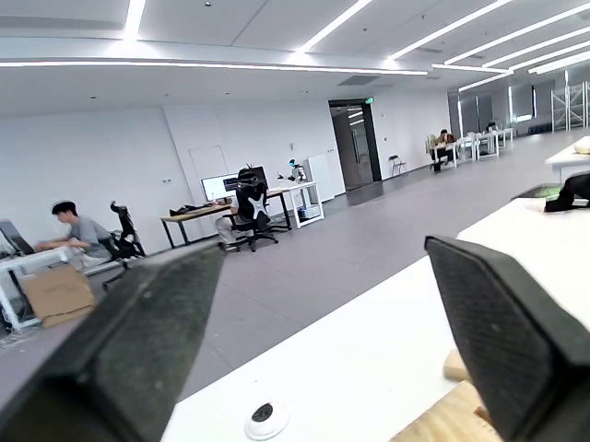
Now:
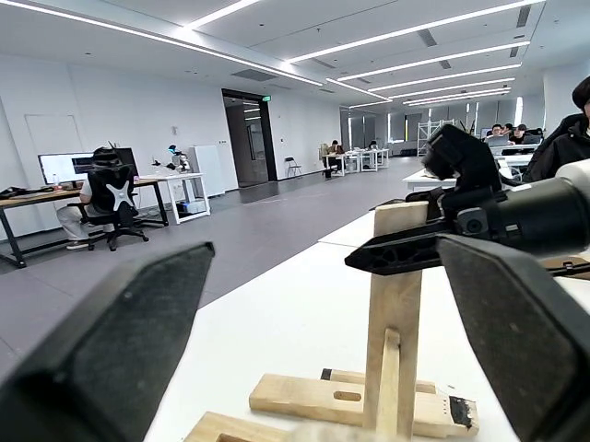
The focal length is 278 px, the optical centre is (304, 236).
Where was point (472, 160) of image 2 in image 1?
out of view
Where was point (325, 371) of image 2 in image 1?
hidden
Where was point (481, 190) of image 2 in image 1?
out of view
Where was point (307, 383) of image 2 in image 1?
hidden
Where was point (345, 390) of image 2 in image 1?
hidden
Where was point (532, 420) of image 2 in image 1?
on the gripper
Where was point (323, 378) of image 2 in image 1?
hidden
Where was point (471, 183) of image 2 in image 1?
out of view
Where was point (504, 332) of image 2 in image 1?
on the gripper
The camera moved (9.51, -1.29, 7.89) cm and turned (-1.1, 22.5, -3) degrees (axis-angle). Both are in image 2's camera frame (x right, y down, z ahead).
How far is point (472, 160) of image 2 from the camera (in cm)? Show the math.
In image 1: out of view, so can't triangulate
Depth ≈ 18.6 cm
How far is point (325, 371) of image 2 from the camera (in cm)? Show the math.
In image 1: hidden, so can't triangulate
Depth ≈ 36.2 cm
